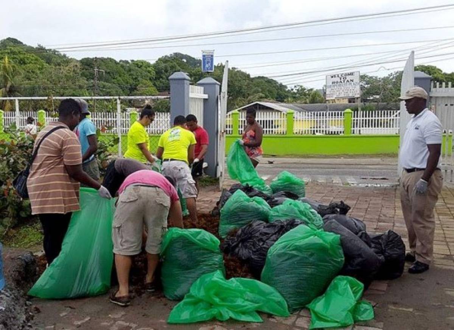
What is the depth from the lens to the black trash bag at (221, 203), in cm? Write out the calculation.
Edges: (228, 190), (213, 215)
True span parallel to the image plane: about 37.0 cm
Apparent span = sqrt((228 - 213)^2 + (215 - 190)^2) = 29 px
Focal length: about 490 px
Depth = focal length * true span / apparent span = 490 * 37.0 / 29 = 625.2 cm
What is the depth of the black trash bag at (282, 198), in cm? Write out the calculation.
Edges: (268, 203), (297, 194)
True span parallel to the image plane: about 36.3 cm
Apparent span = sqrt((297 - 268)^2 + (203 - 194)^2) = 30 px
Depth = focal length * true span / apparent span = 490 * 36.3 / 30 = 592.9 cm
